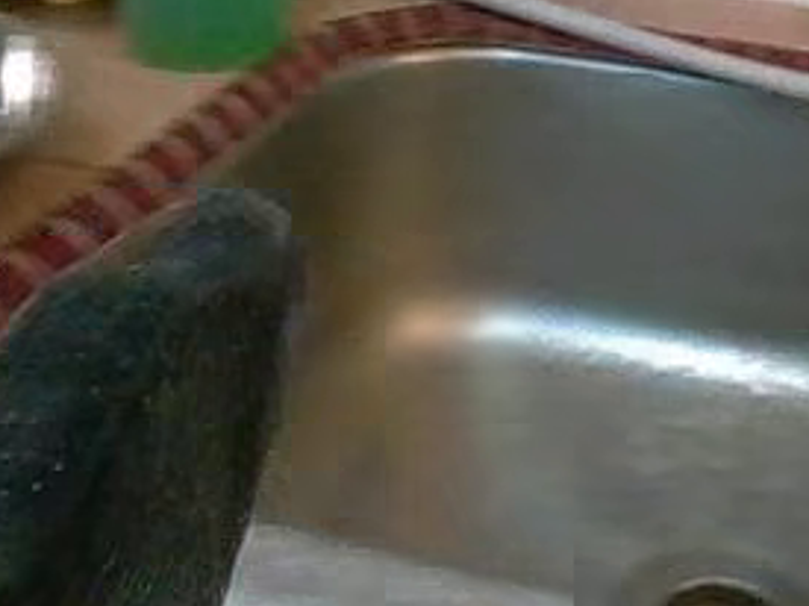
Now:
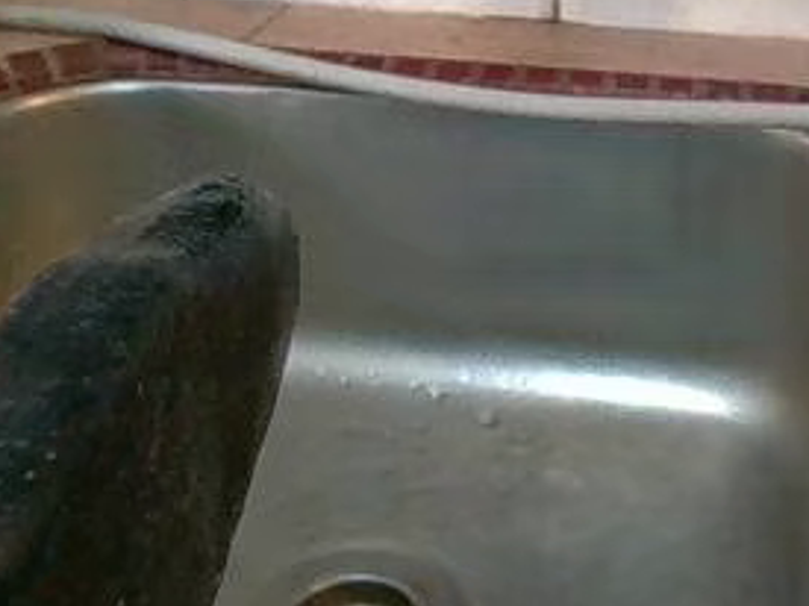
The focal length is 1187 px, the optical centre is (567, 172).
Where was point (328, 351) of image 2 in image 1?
[648, 345]
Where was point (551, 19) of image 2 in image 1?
out of view
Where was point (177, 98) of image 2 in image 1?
[536, 71]
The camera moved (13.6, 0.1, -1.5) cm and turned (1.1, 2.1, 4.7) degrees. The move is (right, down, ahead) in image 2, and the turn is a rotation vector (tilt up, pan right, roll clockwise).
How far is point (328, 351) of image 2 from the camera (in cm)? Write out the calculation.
In image 1: (648, 345)
Lens distortion: small
Corrected for the turn = (648, 345) rotated by (-1.1, -2.1, -4.7) degrees = (619, 362)
Parallax in x = 619 − 328 = 291 px
Pixels from centre = 619 − 567 = 52 px
Depth = (focal length × move right − pixels from centre × move ahead) / parallax = (1187 × 13.6 − 52 × (-1.5)) / 291 = (16143.2 − (-78)) / 291 = 16221.2 / 291 = 55.7 cm
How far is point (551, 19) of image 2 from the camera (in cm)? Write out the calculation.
In image 1: out of view, so can't triangulate
Estimated depth ≈ 57.2 cm
